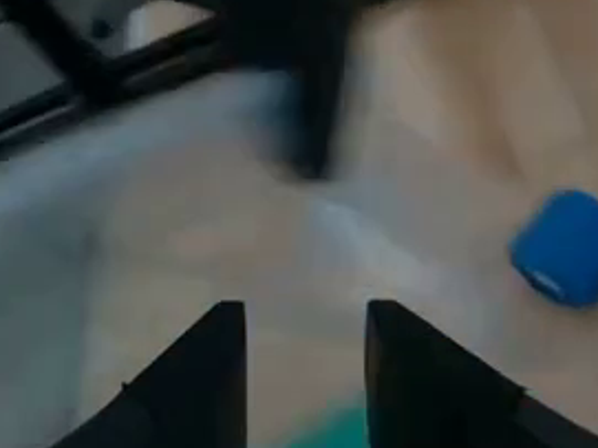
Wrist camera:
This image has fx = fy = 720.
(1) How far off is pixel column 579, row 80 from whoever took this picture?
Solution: 552 mm.
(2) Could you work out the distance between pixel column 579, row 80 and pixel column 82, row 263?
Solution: 455 mm.
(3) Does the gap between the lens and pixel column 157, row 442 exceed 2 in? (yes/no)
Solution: Yes.
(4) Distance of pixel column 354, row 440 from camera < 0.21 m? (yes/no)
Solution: No.
